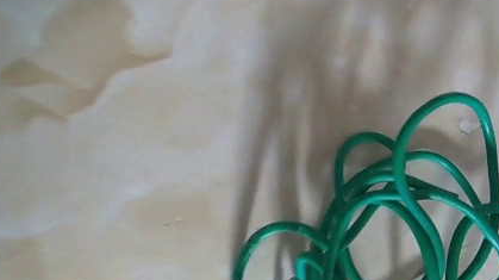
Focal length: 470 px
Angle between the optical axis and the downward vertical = 13 degrees
